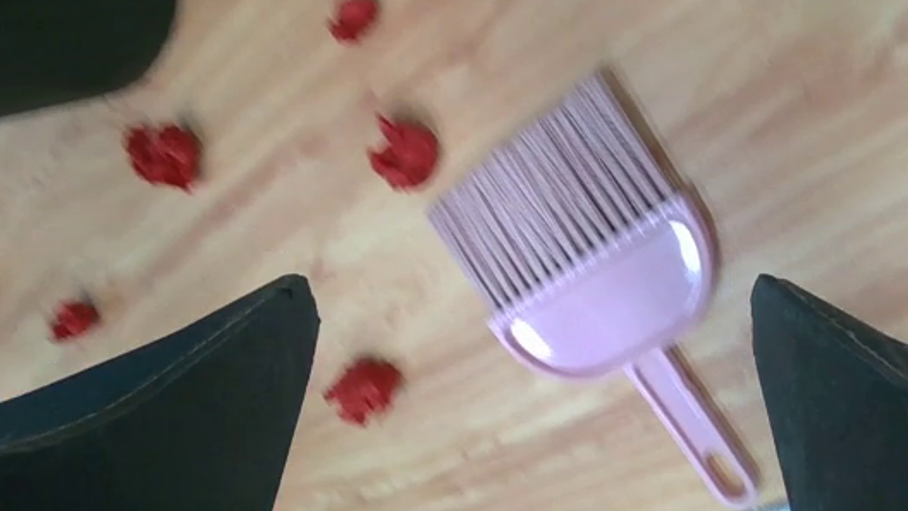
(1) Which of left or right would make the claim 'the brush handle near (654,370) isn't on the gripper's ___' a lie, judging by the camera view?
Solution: Right
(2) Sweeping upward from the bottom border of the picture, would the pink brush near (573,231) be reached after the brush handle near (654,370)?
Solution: Yes
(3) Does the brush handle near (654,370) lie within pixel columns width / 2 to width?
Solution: Yes
